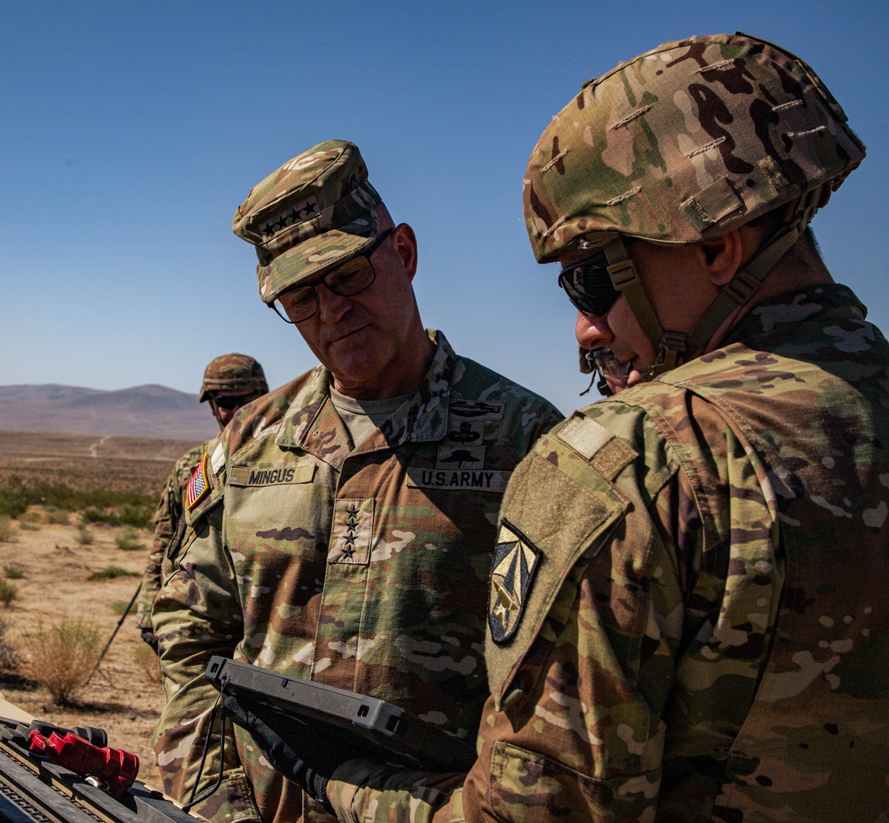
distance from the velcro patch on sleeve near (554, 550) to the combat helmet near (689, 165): 33.6 cm
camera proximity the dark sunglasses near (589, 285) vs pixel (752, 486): Pixel (752, 486)
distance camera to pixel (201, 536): 162.5 cm
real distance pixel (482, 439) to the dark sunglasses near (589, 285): 46.6 cm
